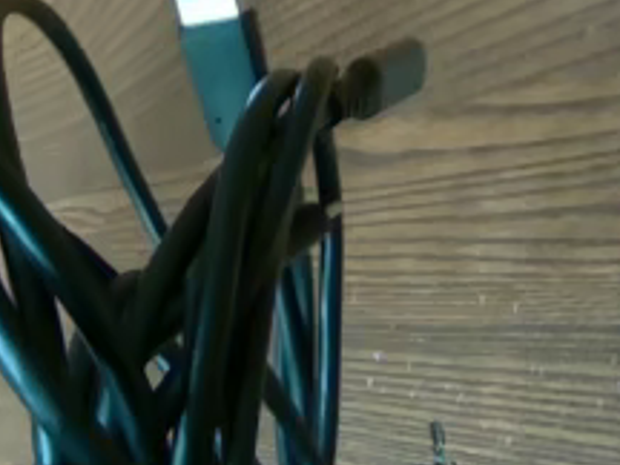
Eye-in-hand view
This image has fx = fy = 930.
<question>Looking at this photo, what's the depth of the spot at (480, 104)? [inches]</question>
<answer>Roughly 12.1 in from the viewpoint.</answer>
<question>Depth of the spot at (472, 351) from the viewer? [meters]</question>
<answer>It's about 0.314 m away.</answer>
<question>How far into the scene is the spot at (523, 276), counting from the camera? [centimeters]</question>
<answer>Roughly 29.8 cm.</answer>
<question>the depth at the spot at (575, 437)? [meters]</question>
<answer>0.288 m, roughly.</answer>
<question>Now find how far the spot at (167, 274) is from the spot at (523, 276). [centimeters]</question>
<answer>Straight line: 20.7 cm.</answer>
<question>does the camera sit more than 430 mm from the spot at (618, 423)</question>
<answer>No.</answer>
